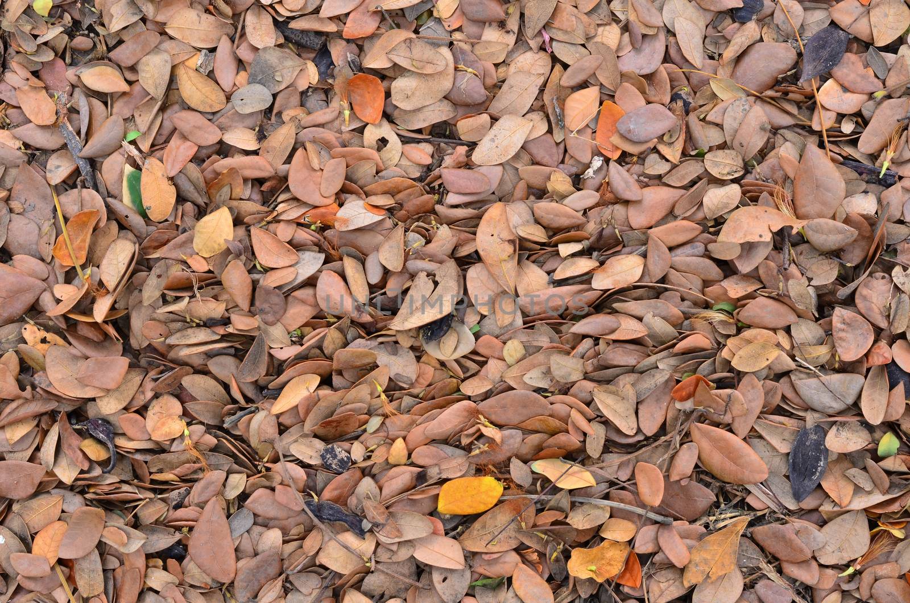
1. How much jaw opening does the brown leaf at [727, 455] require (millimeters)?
approx. 22 mm
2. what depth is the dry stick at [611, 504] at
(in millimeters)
approx. 483 mm
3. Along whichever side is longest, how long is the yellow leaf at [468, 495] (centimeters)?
approx. 3.2 cm
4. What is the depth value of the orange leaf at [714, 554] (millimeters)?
approx. 480 mm
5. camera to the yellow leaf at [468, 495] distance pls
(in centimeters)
approx. 48.5 cm
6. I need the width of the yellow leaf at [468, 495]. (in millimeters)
approx. 18 mm
